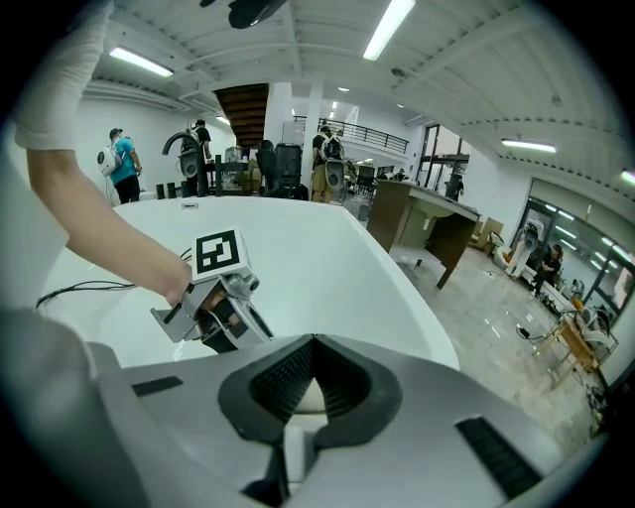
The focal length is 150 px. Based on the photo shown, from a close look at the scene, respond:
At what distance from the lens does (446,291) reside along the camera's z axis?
3.911 ft

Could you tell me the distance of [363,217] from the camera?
2.81 m

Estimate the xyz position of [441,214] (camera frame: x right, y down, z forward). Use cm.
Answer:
(91.2, -34.4, 89.5)

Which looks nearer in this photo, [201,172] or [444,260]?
[201,172]

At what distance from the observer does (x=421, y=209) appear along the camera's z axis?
0.89m

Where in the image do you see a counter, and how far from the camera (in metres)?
(426,223), 1.010 metres

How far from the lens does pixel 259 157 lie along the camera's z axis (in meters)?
1.75

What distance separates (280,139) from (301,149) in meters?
1.22

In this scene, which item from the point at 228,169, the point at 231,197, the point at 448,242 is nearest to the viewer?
the point at 231,197

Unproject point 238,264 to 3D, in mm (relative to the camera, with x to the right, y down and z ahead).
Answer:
(-89, 4, 158)

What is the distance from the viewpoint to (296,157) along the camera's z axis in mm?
2681

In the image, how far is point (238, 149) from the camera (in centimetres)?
284.3

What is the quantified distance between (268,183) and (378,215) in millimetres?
1625

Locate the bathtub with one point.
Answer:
(326, 259)

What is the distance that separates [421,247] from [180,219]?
192.8 cm

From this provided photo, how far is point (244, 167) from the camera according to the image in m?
2.19

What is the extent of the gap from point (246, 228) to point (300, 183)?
2.45 m

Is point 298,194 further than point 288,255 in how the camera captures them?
Yes

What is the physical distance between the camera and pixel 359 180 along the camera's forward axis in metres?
3.78
